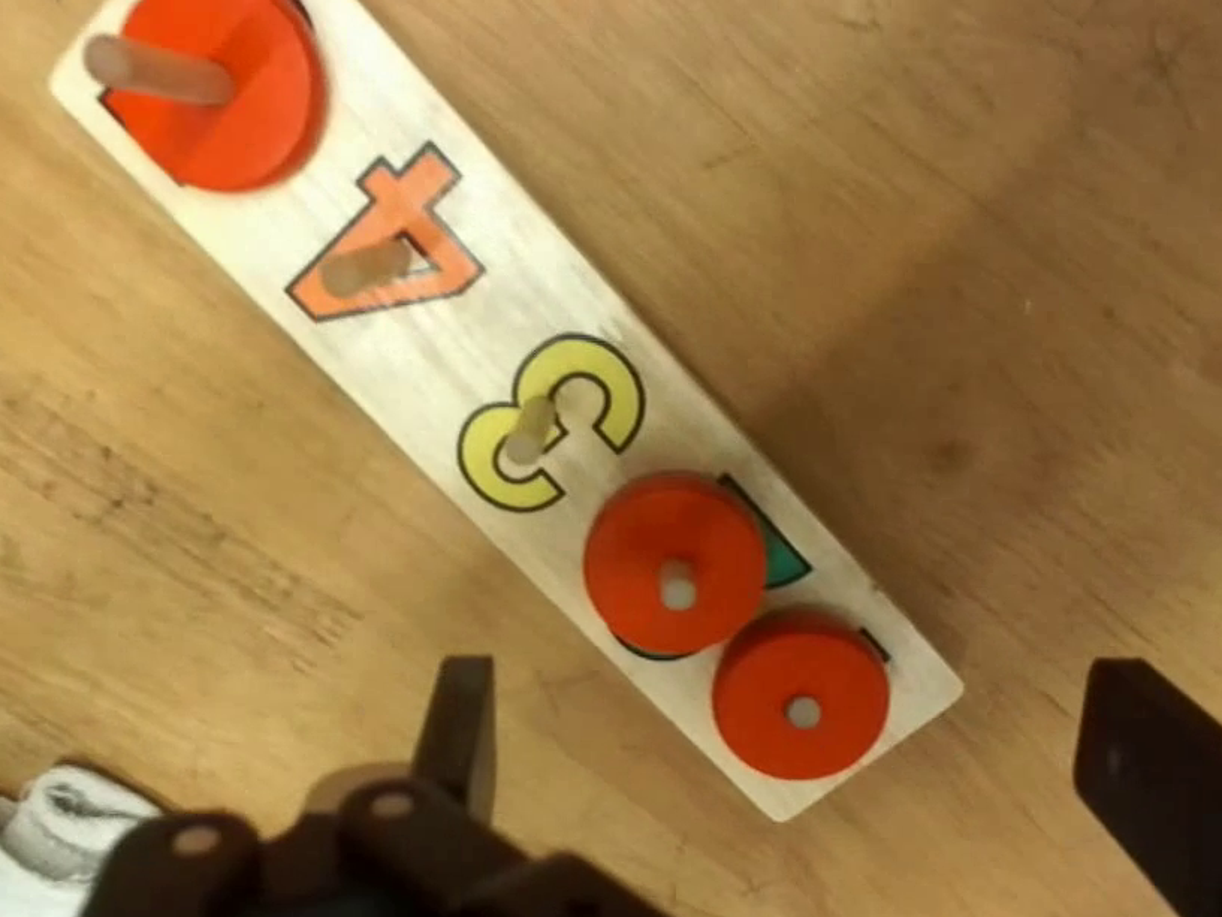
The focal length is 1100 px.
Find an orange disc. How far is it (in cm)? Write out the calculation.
Position in the image: (802, 690)
Edge pixels: (712, 694), (889, 694)
Apparent span = 889 - 712 = 177 px
Physical span ≈ 3.6 cm
Depth = focal length · physical span / apparent span = 1100 · 3.6 / 177 = 22.4 cm
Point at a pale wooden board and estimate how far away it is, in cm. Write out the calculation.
Position in the image: (424, 361)
Edge pixels: (417, 463), (602, 280)
Apparent span = √((602 - 417)² + (463 - 280)²) = 260 px
Physical span ≈ 5.5 cm
Depth = focal length · physical span / apparent span = 1100 · 5.5 / 260 = 23.3 cm
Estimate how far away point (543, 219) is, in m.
0.215
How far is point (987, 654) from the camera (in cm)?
24.5
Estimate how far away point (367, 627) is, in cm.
25.1
